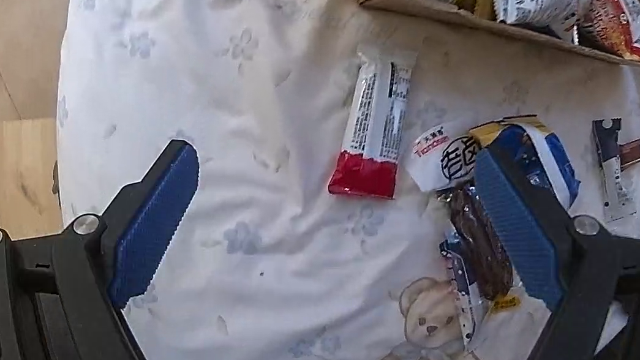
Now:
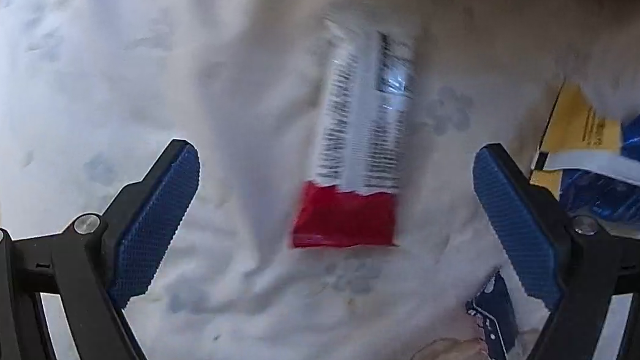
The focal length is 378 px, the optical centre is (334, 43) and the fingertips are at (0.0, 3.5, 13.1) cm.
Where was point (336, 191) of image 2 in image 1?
[361, 158]
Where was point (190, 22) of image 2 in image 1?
[269, 42]
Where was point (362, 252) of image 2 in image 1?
[373, 204]
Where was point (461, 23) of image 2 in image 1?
[441, 61]
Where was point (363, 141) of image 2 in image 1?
[379, 128]
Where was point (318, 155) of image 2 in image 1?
[352, 134]
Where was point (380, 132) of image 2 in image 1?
[389, 123]
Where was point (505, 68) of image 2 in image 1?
[469, 92]
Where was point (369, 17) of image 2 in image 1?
[383, 51]
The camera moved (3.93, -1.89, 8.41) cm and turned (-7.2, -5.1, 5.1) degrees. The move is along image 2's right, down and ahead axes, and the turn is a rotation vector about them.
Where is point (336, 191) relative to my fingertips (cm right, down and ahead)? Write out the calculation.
In image 1: (361, 158)
Lens distortion: small
With the camera's turn undone = (361, 158) rotated by (7.2, 5.1, -5.1) degrees = (402, 105)
Parallax in y = 105 - 191 = -86 px
Pixels from centre = 105 - 43 = 62 px
Depth = (focal length × move down - pixels from centre × move ahead) / parallax = (378 × (-1.89) - 62 × 8.41) / (-86) = (-714.42 - 521.42) / (-86) = -1235.84 / (-86) = 14.4 cm
Right of the camera ≈ 0.1 cm
Down from the camera ≈ 6.0 cm
From the fingertips = (right, down, depth) - fingertips = (0.1, 6.0, 14.4) - (0.0, 3.5, 13.1) = (0.1, 2.5, 1.3) cm
Would closing now pinch that exact spot? no
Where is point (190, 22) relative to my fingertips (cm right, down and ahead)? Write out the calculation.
In image 1: (269, 42)
Lens distortion: small
With the camera's turn undone = (269, 42) rotated by (7.2, 5.1, -5.1) degrees = (301, -1)
Parallax in x = 301 - 190 = 111 px
Pixels from centre = 301 - 334 = -33 px
Depth = (focal length × move right - pixels from centre × move ahead) / parallax = (378 × 3.93 - (-33) × 8.41) / 111 = (1485.54 - (-277.53)) / 111 = 1763.07 / 111 = 15.9 cm
Right of the camera ≈ -6.4 cm
Down from the camera ≈ -0.9 cm
From the fingertips = (right, down, depth) - fingertips = (-6.4, -0.9, 15.9) - (0.0, 3.5, 13.1) = (-6.4, -4.4, 2.8) cm
Would closing now pinch that exact spot? no
